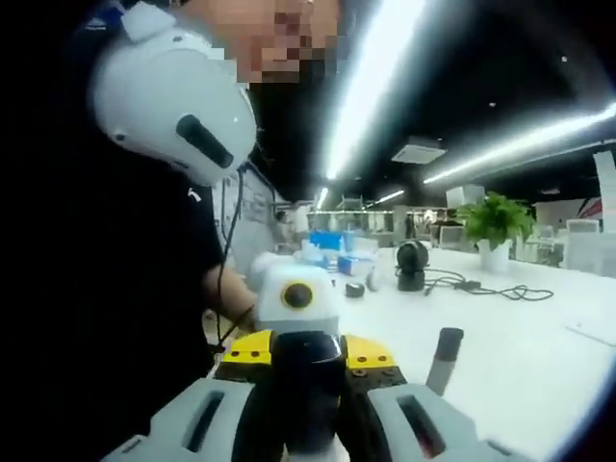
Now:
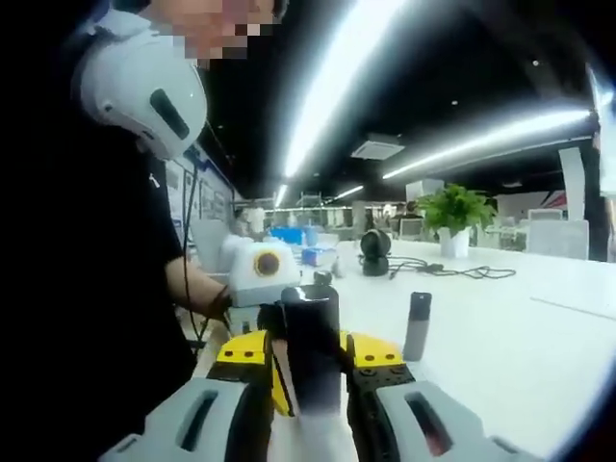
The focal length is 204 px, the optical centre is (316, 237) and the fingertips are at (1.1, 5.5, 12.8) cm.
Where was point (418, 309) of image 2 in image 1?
[446, 348]
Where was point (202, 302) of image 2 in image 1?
[232, 310]
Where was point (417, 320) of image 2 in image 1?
[443, 361]
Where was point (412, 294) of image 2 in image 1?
[442, 329]
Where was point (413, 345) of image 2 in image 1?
[436, 381]
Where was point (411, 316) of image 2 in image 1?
[438, 354]
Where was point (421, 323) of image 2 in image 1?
[447, 364]
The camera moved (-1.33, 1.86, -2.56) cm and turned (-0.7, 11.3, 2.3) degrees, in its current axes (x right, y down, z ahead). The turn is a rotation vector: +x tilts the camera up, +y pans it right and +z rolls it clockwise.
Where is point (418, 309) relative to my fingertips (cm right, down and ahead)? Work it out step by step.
Same point in image 1: (446, 348)
Lens distortion: too large to triangulate
Depth ≈ 18.3 cm
Right of the camera ≈ 10.5 cm
Down from the camera ≈ 7.4 cm
Offset = (right, down, depth) - fingertips = (10.5, 7.4, 18.3) - (1.1, 5.5, 12.8) = (9.4, 1.9, 5.5) cm
If I closed now, would that point be between the fingertips? no
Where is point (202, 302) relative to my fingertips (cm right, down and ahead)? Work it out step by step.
Same point in image 1: (232, 310)
Lens distortion: too large to triangulate
Depth ≈ 28.8 cm
Right of the camera ≈ -19.0 cm
Down from the camera ≈ 10.8 cm
Offset = (right, down, depth) - fingertips = (-19.0, 10.8, 28.8) - (1.1, 5.5, 12.8) = (-20.1, 5.3, 16.0) cm
If I closed now, would that point be between the fingertips? no
